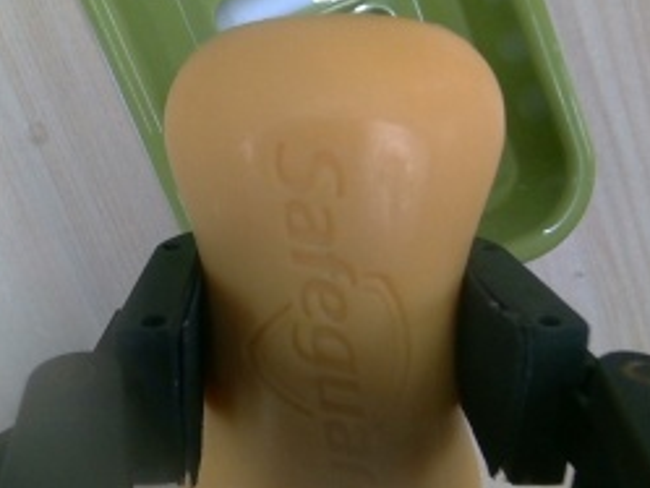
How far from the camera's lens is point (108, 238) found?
0.160m

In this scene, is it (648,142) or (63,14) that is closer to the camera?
(63,14)

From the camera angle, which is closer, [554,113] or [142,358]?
[142,358]

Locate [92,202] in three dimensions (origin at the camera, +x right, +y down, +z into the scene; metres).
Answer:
(-0.067, -0.012, 0.158)

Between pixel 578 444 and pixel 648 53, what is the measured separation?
0.138m

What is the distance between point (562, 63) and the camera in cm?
13.2

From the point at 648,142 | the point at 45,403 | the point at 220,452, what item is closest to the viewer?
the point at 45,403

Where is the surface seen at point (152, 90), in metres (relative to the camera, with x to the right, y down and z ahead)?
(-0.039, -0.035, 0.124)

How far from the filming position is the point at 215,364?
0.079m

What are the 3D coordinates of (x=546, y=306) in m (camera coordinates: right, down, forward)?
(0.027, 0.008, 0.074)

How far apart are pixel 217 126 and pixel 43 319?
126 mm

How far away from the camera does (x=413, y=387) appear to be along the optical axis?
74 mm

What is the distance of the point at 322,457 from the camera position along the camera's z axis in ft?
0.241

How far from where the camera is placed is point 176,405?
67 mm

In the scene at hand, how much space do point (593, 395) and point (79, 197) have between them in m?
0.139

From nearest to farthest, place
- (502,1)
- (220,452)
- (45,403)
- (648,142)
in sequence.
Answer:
(45,403)
(220,452)
(502,1)
(648,142)

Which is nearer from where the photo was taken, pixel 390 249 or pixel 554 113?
pixel 390 249

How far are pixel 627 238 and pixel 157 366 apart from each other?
0.156m

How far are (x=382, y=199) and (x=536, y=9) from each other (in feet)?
0.292

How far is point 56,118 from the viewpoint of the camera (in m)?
0.153

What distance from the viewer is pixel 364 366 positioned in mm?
71

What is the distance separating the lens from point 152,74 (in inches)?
4.99
